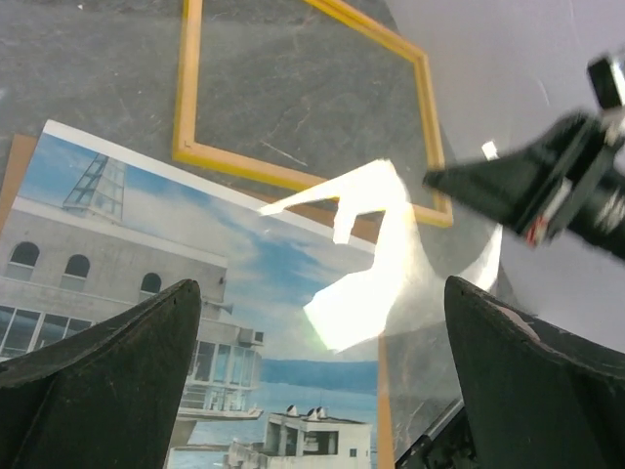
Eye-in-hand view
Operator: distance camera the spot at pixel (172, 102)
Report lengths in mm.
Robot: 447
Operator: Could you work out the distance between the spot at pixel (315, 201) and the spot at pixel (399, 319)? Report lengths in mm.
Robot: 191
Operator: From the camera's viewpoint, is the spot at pixel (598, 74) closer in than the spot at pixel (315, 201)? Yes or no?
Robot: Yes
Operator: Assess if the spot at pixel (150, 195) is at a larger distance from the camera than the spot at pixel (397, 325). Yes or no?
Robot: No
Operator: Find the distance between the spot at pixel (598, 74) and the spot at pixel (172, 102). Report lengths in mm.
Robot: 389
Operator: how much farther is the spot at pixel (399, 319) compared to the spot at pixel (94, 110)
Report lengths in mm.
Robot: 157
Operator: Tell me the distance between the spot at pixel (397, 325) and the spot at pixel (150, 195). Report lengths in mm.
Robot: 340
